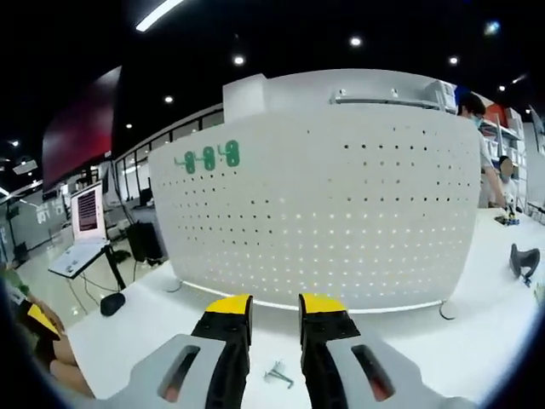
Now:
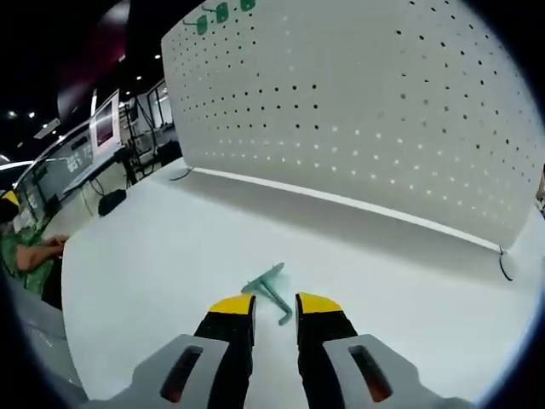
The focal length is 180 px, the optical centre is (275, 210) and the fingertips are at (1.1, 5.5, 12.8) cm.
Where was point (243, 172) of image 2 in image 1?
[230, 289]
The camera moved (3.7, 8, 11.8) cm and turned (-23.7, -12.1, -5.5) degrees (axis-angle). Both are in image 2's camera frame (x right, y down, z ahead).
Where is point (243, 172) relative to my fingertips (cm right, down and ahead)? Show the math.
Same point in image 1: (230, 289)
Lens distortion: too large to triangulate
Estimated depth: about 31.5 cm
Right of the camera: about -5.8 cm
Down from the camera: about -6.9 cm
Offset = (right, down, depth) - fingertips = (-5.8, -6.9, 31.5) - (1.1, 5.5, 12.8) = (-6.9, -12.4, 18.7) cm
Between the fingers? no
